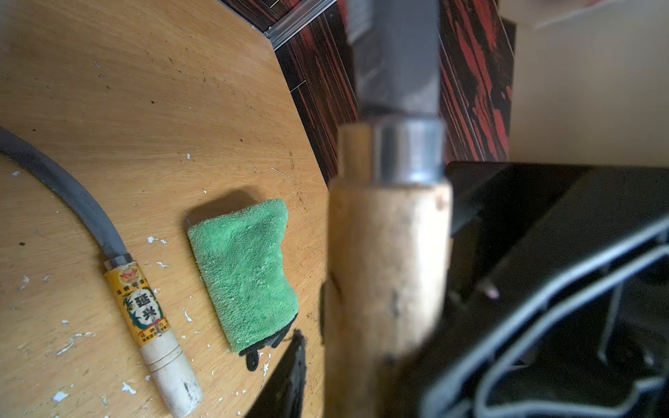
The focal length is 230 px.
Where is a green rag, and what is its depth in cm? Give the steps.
Position in the image: (235, 241)
Edge pixels: (234, 212), (274, 333)
Apparent span = √((274 - 234)² + (333 - 212)²) = 127 px
Real span ≈ 13.6 cm
Distance from the camera = focal length × real span / apparent span = 230 × 13.6 / 127 = 24.6 cm
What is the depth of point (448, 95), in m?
0.54
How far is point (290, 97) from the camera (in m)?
0.59
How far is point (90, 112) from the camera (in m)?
0.22
